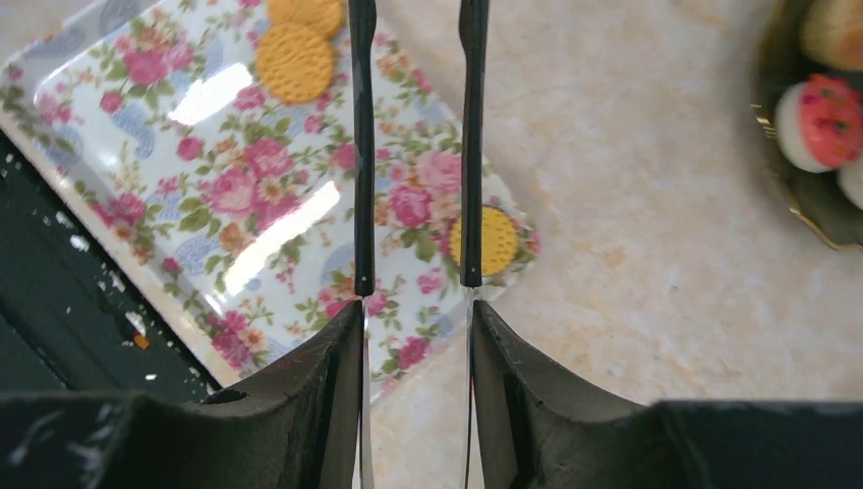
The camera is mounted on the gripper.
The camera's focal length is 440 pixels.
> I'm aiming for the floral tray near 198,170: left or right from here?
Left.
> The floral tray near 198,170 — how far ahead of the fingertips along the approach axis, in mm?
139 mm.
